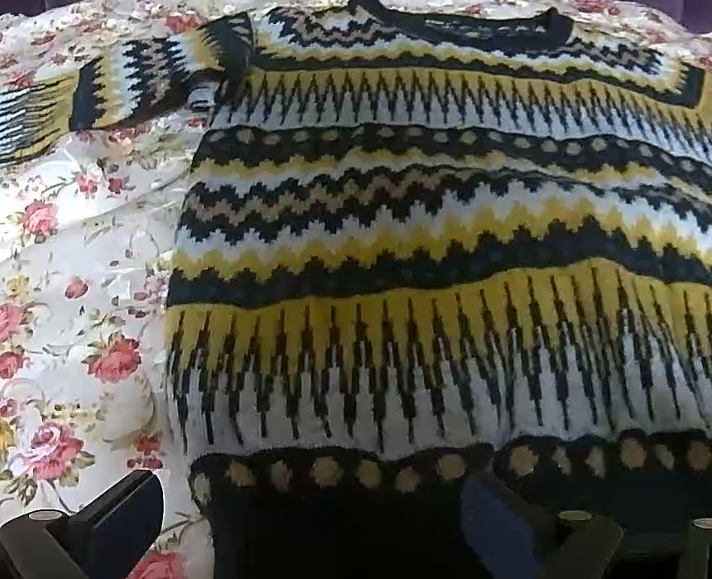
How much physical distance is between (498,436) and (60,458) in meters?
0.158

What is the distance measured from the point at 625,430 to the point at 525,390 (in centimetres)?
4.1

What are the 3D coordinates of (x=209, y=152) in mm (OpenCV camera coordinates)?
(-78, -75, 323)

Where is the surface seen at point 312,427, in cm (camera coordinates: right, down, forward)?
(-1.5, 4.7, 20.6)

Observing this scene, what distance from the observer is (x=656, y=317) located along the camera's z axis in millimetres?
239

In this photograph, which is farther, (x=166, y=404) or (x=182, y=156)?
(x=182, y=156)

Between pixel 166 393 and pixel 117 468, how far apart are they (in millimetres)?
34

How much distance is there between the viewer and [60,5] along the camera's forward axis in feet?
1.982

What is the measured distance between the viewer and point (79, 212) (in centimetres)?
30.7

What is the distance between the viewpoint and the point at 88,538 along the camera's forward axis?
0.096m

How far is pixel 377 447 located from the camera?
0.662ft

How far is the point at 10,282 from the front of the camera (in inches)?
10.65

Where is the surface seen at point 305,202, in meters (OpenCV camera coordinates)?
(-0.024, -0.042, 0.294)

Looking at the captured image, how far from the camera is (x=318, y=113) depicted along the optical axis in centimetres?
35.9

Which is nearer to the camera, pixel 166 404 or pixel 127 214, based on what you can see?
pixel 166 404

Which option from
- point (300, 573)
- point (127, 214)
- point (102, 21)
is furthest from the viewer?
point (102, 21)

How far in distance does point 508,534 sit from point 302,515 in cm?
8.6

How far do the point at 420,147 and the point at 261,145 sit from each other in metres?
0.088

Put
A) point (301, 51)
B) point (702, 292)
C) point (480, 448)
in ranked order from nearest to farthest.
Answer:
point (480, 448) < point (702, 292) < point (301, 51)

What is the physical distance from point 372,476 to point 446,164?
0.568 feet

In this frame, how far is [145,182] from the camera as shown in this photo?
323 mm

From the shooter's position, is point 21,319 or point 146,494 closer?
point 146,494

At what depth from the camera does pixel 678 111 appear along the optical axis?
0.401m
